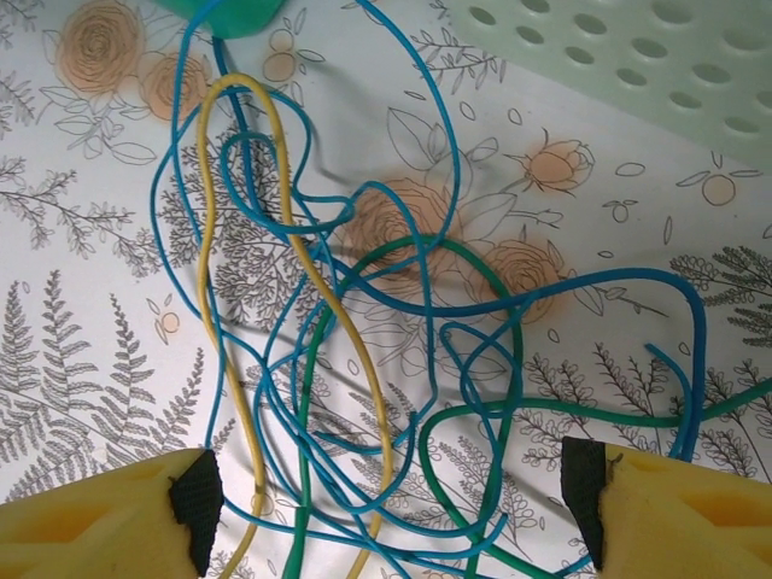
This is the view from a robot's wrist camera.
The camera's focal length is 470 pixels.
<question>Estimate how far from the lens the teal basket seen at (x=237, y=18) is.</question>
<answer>About 15.5 centimeters.</answer>
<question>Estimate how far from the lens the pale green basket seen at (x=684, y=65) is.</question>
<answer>About 10.8 centimeters.</answer>
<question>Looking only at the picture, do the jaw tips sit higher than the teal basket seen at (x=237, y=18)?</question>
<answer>No.</answer>
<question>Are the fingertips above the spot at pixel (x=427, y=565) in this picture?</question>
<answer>Yes.</answer>
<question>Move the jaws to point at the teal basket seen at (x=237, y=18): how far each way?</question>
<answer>Left: 5.1 centimeters / up: 8.8 centimeters.</answer>
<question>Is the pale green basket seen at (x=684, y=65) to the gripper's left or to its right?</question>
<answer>Right.</answer>
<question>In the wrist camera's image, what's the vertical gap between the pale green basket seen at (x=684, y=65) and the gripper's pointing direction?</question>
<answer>Up: 7.3 centimeters.</answer>
